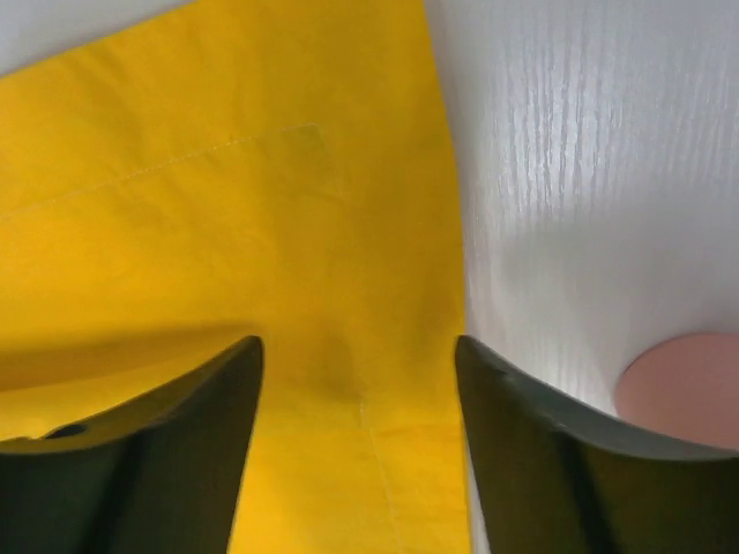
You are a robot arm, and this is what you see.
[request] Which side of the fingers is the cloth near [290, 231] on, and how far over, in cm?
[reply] left: 2.6
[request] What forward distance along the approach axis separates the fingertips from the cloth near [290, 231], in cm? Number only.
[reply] 4.3
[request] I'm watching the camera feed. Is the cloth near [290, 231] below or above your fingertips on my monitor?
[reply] above
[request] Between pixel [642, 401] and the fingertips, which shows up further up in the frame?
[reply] the fingertips
